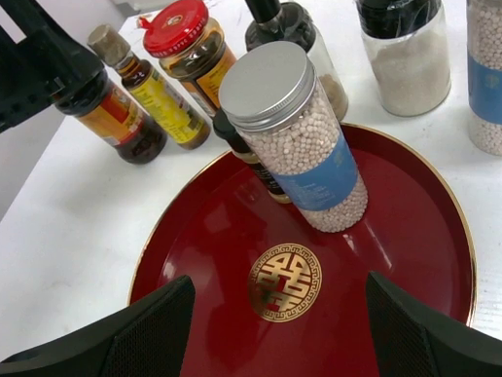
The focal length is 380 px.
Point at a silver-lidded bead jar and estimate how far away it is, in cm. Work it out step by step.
Pixel: (300, 141)
Opposite edges: (264, 163), (335, 115)
Size in pixels = √((335 - 264)² + (163 - 115)²) = 86 px
Actual size ≈ 5.5 cm
Depth = focal length × actual size / size in pixels = 380 × 5.5 / 86 = 24.3 cm
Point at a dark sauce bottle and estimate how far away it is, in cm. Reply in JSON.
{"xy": [110, 107], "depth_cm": 41.2}
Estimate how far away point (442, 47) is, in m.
0.301
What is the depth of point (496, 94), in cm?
24.8
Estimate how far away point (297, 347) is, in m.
0.301
